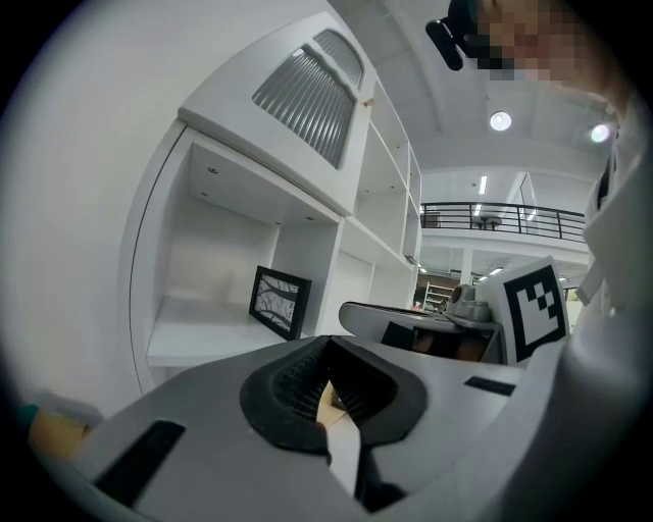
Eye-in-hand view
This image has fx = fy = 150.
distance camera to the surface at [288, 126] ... 0.172 meters
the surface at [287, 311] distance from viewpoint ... 0.258 meters
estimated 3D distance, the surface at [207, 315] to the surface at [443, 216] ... 5.146 meters
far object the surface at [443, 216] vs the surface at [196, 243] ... the surface at [443, 216]
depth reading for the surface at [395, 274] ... 0.887 meters
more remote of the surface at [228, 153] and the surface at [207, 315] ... the surface at [207, 315]
